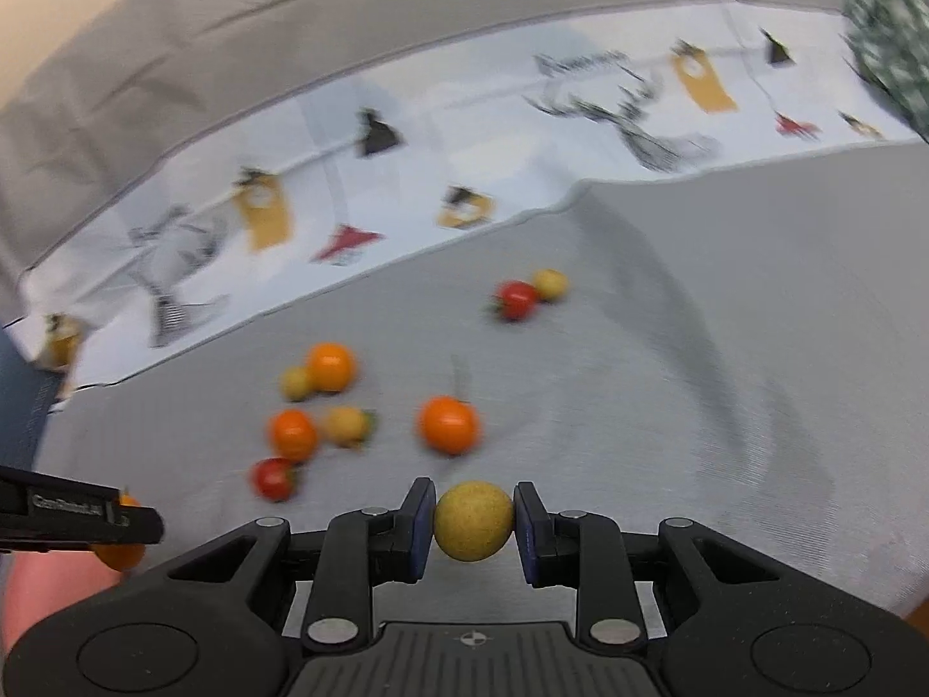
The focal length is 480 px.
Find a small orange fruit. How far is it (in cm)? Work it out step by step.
Pixel: (332, 365)
Opposite edges: (323, 343), (342, 390)
Span in pixels = √((342 − 323)² + (390 − 343)²) = 51 px
Real span ≈ 3.8 cm
Depth = focal length × real span ÷ span in pixels = 480 × 3.8 ÷ 51 = 35.8 cm
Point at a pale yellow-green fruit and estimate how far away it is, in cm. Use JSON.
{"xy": [474, 515], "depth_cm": 11.9}
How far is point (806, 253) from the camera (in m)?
0.329
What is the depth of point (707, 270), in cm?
33.6
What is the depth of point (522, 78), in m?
0.523
